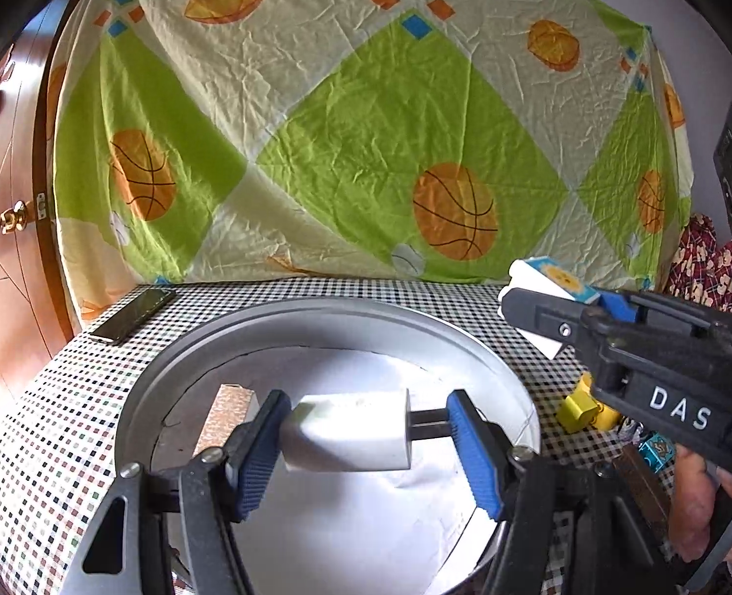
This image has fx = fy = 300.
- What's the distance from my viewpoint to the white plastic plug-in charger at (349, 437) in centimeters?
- 9.1 cm
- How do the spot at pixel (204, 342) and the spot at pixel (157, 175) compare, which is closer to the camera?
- the spot at pixel (204, 342)
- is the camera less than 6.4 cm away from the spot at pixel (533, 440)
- nope
